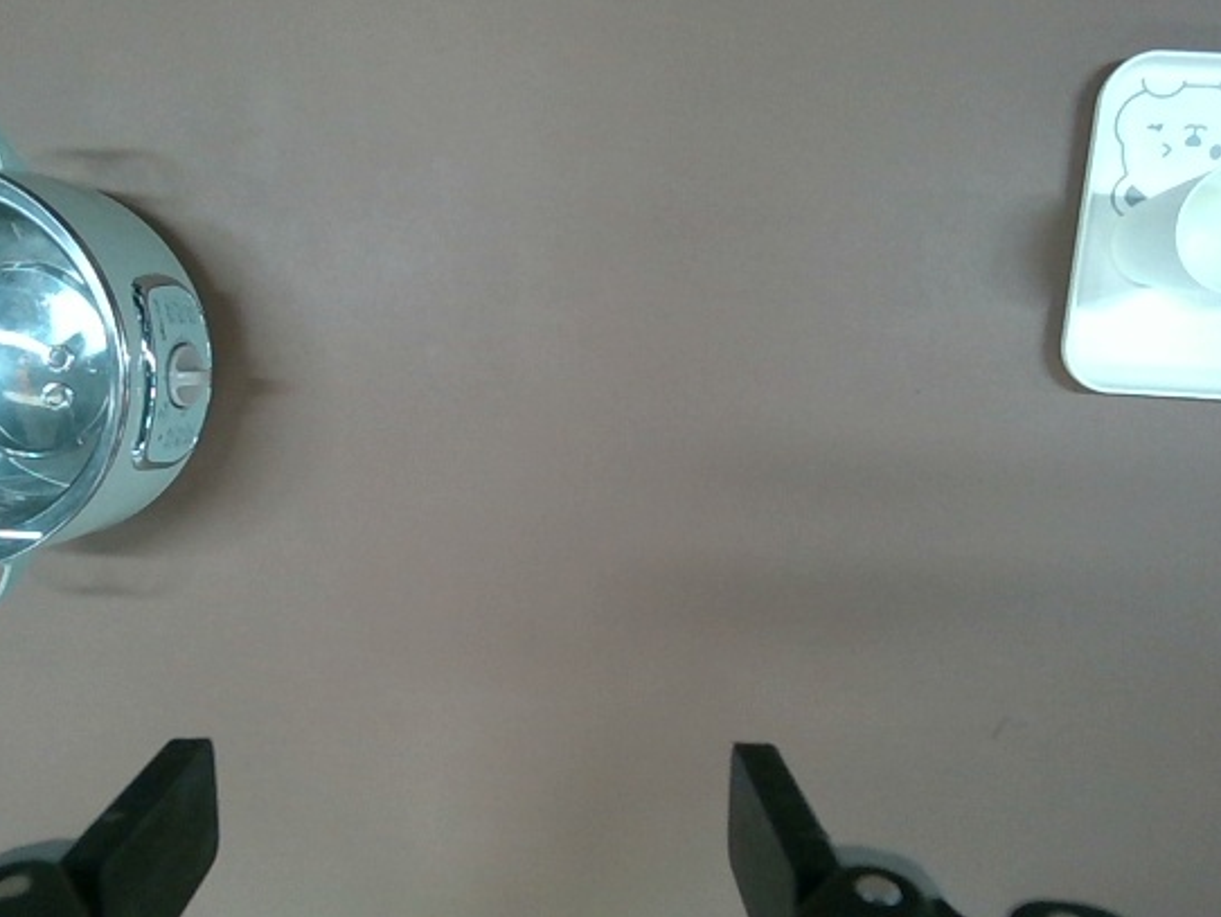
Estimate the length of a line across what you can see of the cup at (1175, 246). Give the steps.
Real size ≈ 5.8 cm
Edge pixels: (1175, 188), (1175, 287)
Size in pixels = 287 − 188 = 99 px
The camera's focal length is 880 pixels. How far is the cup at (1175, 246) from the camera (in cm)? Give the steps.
Depth = focal length × real size ÷ size in pixels = 880 × 5.8 ÷ 99 = 51.6 cm
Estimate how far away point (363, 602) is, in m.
0.648
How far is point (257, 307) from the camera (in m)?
0.621
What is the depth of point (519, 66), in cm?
58.9
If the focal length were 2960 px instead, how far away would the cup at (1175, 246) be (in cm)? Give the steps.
Depth = focal length × real size ÷ size in pixels = 2960 × 5.8 ÷ 99 = 173.4 cm
